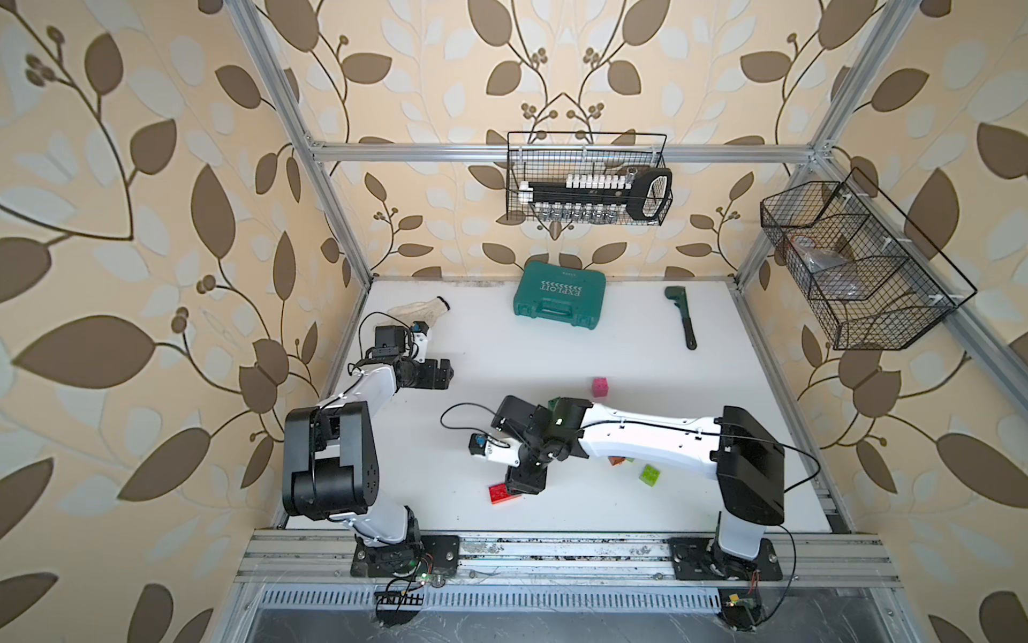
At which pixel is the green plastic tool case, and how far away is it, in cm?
(564, 293), 112.9 cm
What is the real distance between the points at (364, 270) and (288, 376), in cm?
43.1
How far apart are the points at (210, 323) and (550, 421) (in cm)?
60.2
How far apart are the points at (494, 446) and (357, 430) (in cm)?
26.6
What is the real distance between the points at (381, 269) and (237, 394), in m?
0.59
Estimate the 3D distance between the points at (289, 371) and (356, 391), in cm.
46.1
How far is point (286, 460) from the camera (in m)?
0.46
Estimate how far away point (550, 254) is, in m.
1.19
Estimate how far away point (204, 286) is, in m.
0.66
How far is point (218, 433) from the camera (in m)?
0.69
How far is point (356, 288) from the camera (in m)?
1.26
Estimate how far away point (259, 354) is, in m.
0.79
